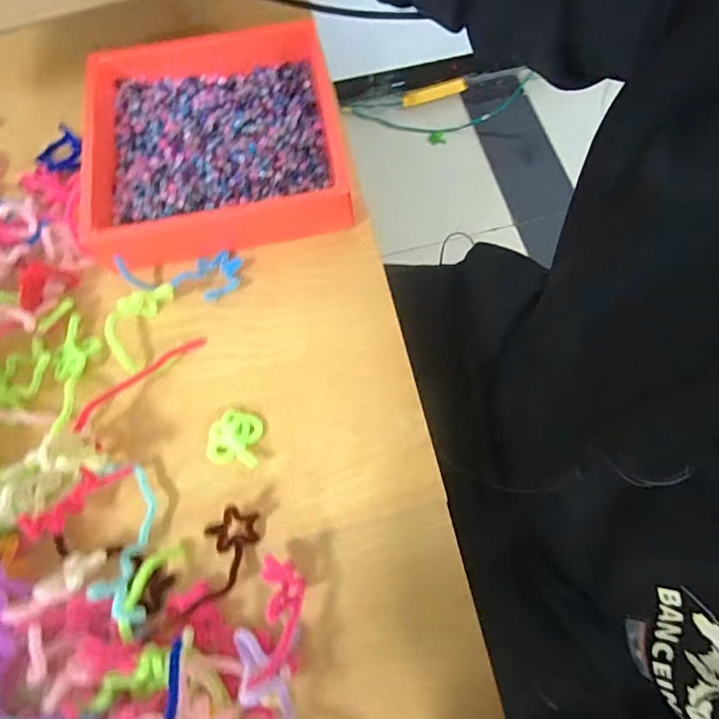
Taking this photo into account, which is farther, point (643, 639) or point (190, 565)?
point (190, 565)

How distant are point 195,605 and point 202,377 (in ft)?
0.581

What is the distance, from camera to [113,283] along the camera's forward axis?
20.18 inches

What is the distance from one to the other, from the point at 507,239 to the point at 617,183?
1265mm

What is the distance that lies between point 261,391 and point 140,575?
0.513 feet

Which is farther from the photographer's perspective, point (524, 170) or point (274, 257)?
point (524, 170)

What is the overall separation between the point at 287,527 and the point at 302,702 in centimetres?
11.3

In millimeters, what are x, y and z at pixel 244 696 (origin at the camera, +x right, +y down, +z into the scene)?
(-68, 203, 331)

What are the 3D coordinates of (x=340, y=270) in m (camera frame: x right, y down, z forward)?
(-0.017, -0.086, 0.477)

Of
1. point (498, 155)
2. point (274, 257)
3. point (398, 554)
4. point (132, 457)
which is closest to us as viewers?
point (398, 554)

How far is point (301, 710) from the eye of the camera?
1.215 ft

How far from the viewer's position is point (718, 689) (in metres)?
0.217

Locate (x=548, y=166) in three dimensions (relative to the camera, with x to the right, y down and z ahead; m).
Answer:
(0.539, -0.554, 1.367)

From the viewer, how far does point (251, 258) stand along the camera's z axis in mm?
490

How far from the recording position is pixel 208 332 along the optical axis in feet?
1.543

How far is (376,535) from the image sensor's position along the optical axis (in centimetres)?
40.1

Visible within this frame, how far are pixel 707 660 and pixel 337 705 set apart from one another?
24.4cm

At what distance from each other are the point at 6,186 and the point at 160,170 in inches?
6.76

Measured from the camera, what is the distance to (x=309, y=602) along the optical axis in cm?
39.3

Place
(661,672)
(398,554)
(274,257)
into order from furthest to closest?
(274,257)
(398,554)
(661,672)

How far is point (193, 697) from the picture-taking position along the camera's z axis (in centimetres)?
34.5

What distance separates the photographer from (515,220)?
143.9 cm

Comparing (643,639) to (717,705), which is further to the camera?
(643,639)
